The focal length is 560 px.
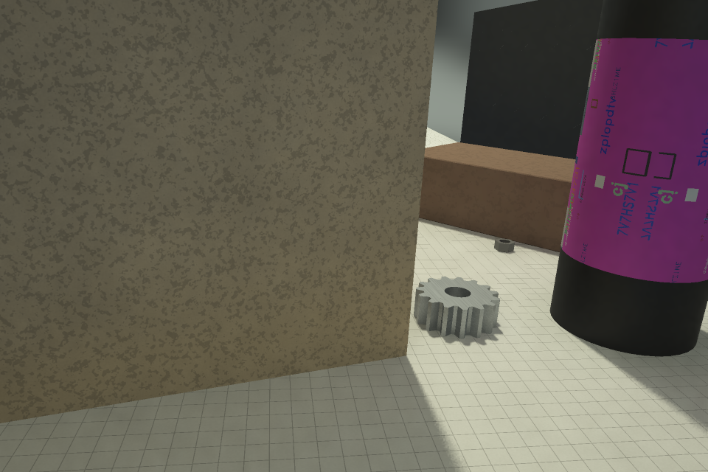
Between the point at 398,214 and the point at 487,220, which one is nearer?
the point at 398,214

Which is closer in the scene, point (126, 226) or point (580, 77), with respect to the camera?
point (126, 226)

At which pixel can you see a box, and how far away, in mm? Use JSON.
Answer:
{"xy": [498, 192], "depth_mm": 454}

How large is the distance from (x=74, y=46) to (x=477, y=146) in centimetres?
44.0

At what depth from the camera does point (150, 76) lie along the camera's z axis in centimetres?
19.2

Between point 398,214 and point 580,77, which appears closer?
point 398,214

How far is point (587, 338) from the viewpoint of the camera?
29.5cm

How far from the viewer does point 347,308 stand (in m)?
0.251

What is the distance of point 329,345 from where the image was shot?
253 mm

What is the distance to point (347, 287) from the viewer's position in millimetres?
247

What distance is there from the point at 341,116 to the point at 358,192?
0.106 ft

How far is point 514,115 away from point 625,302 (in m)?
1.044

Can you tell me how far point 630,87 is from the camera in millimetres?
258

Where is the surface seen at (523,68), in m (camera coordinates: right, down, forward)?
(0.364, -0.360, 1.207)

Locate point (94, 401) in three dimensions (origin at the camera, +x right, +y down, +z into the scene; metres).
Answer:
(-0.101, 0.065, 0.220)

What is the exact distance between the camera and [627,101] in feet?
0.853

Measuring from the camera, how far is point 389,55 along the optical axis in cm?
22.2
